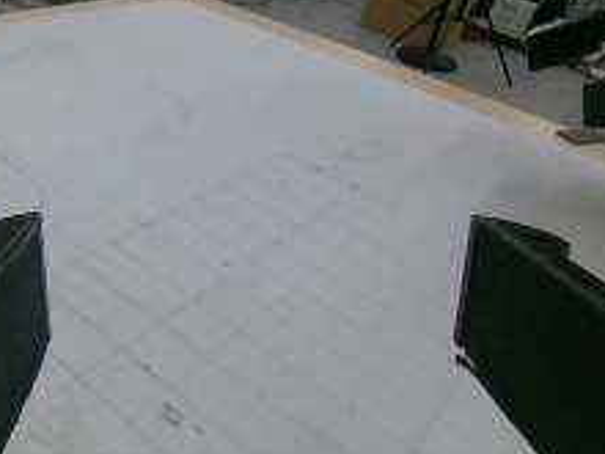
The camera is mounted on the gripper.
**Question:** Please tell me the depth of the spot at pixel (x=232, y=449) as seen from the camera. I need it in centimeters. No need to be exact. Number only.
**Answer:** 18

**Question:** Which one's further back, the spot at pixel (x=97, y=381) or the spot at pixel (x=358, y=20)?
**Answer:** spot at pixel (x=358, y=20)

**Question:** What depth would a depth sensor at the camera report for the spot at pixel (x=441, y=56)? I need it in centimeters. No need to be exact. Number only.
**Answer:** 284

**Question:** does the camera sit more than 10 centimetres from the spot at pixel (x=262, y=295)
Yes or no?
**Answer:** Yes

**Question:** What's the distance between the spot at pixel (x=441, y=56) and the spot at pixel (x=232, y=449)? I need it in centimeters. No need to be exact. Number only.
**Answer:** 286

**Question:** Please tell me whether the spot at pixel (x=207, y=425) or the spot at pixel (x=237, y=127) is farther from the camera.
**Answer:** spot at pixel (x=237, y=127)

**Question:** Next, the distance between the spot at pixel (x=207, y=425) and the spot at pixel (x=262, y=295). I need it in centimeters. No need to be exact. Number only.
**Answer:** 7

